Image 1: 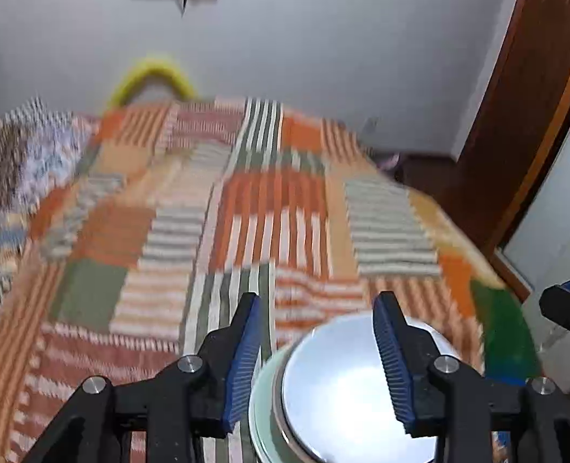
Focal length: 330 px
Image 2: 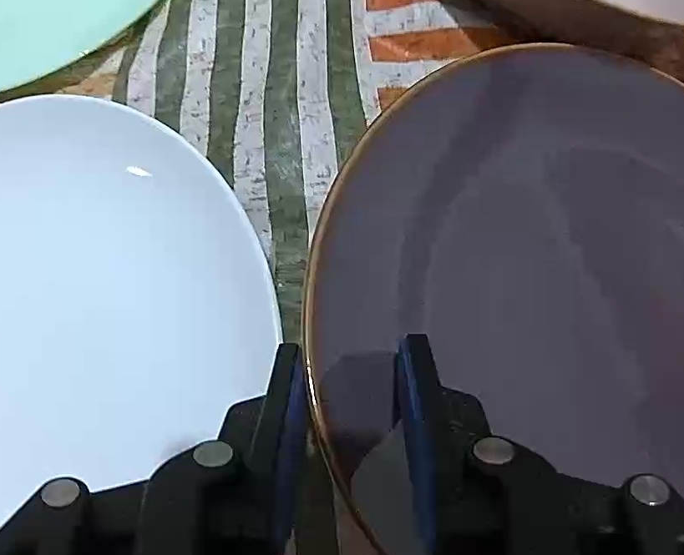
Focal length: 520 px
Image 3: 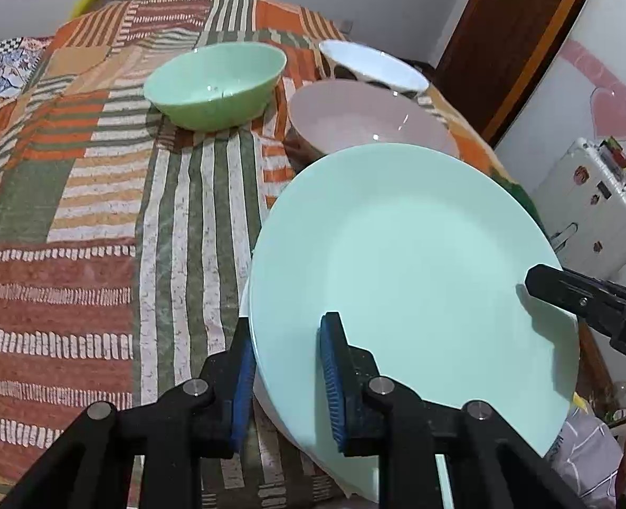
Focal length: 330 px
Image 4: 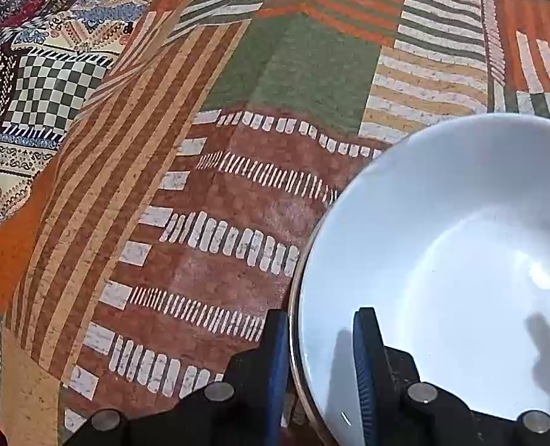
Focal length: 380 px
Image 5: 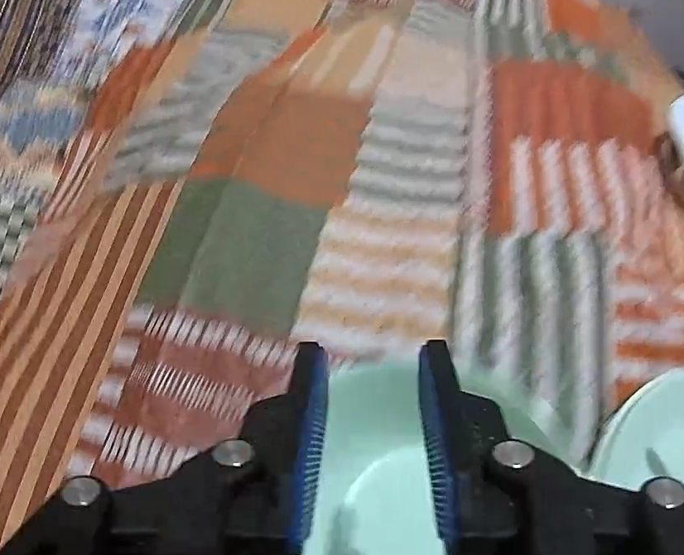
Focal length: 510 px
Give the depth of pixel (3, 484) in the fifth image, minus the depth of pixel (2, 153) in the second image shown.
0.07 meters.

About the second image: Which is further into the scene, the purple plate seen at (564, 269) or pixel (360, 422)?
The purple plate seen at (564, 269).

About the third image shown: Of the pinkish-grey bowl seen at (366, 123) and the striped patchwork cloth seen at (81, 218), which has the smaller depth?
The striped patchwork cloth.

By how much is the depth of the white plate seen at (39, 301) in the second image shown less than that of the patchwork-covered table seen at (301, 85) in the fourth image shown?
0.07 meters.

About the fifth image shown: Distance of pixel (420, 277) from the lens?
0.30 meters.

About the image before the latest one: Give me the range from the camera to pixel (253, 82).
0.22 meters.

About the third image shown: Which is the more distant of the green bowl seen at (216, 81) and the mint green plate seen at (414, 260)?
The green bowl.

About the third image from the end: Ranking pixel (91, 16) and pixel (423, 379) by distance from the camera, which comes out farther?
Pixel (91, 16).

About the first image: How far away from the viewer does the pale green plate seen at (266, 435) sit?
0.25 meters.

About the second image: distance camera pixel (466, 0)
0.18 meters.

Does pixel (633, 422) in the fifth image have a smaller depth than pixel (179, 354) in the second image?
No.

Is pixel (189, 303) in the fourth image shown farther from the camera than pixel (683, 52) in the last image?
No.

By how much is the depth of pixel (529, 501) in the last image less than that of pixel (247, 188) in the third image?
0.18 meters.

